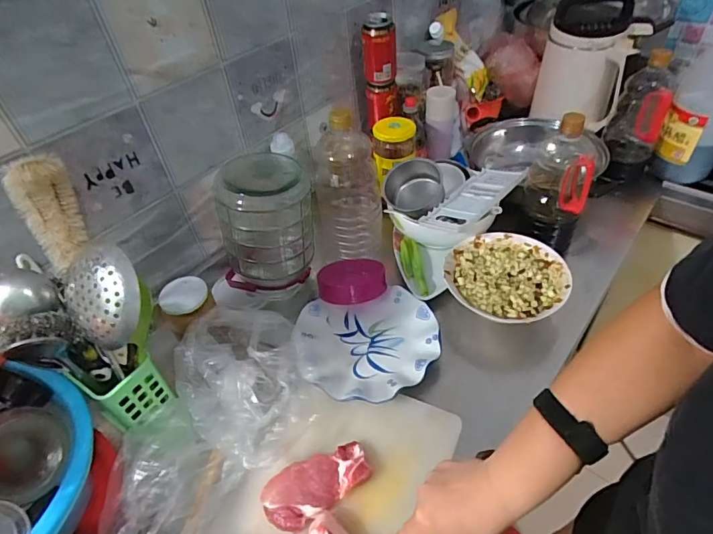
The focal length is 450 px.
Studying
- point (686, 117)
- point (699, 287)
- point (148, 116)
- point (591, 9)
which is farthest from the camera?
point (591, 9)

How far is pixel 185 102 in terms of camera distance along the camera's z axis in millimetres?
653

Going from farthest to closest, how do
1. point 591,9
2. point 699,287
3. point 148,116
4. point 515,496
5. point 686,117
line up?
point 591,9, point 686,117, point 148,116, point 515,496, point 699,287

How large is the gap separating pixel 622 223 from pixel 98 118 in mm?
999

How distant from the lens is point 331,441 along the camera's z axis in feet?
1.95

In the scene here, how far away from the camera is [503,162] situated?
103.3 cm

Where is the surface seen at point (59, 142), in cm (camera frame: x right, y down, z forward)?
(-37.2, -15.7, 55.9)

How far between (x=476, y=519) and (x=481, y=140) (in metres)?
0.82

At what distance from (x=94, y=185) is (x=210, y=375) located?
12.22 inches

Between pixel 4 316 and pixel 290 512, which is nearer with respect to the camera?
pixel 4 316

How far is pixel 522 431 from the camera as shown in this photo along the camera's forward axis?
43.8 centimetres

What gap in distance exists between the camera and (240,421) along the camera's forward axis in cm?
54.8

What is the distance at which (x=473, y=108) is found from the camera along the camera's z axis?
40.37 inches

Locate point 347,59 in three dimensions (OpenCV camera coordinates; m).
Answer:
(-0.018, -0.414, 0.886)

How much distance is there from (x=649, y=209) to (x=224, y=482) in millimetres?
975

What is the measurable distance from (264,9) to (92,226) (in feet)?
1.37

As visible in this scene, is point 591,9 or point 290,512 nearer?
point 290,512

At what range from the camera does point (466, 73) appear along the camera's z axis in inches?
42.62

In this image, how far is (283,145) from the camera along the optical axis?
2.431 ft

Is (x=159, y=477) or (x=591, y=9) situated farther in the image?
(x=591, y=9)

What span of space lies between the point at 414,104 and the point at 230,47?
383mm

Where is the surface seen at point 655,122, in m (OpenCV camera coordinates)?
(0.600, -0.290, 0.895)

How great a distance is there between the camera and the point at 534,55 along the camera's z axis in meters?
1.07
